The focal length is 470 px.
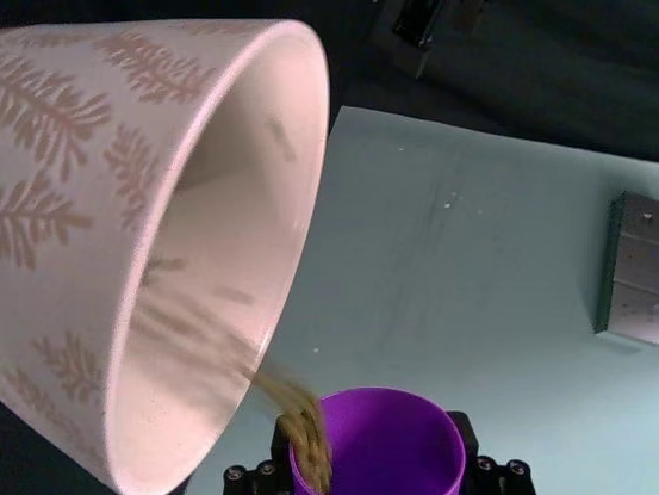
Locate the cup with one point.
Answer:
(375,461)

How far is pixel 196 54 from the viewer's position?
8.8 cm

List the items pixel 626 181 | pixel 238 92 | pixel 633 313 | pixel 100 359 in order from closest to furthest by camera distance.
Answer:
pixel 100 359, pixel 238 92, pixel 633 313, pixel 626 181

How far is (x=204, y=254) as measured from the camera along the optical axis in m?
0.192

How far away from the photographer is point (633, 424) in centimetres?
70.5

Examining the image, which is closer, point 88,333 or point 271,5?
point 88,333

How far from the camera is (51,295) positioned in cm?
7.9

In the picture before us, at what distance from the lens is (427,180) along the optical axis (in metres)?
0.859

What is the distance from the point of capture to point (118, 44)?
96 mm

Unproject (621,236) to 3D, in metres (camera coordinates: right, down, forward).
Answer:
(0.495, -0.018, 0.780)

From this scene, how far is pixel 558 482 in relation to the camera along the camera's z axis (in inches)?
26.67

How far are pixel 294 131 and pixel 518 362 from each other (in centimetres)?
69.0

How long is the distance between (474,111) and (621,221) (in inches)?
12.40

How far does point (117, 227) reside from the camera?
0.245 feet

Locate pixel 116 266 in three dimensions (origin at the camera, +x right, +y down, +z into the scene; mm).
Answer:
(-33, 3, 74)

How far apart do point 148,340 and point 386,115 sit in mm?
815

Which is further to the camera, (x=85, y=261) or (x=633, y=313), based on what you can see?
(x=633, y=313)

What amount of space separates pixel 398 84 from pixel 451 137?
0.514 ft
